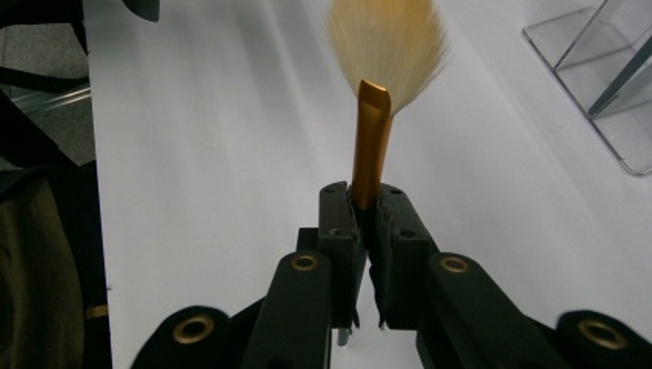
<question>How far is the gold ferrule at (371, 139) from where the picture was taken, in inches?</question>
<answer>3.4 inches</answer>
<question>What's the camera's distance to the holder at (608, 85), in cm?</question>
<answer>19.3 centimetres</answer>
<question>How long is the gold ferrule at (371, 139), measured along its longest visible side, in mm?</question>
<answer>35 millimetres</answer>
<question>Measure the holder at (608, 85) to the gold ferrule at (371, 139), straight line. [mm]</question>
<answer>193 millimetres</answer>
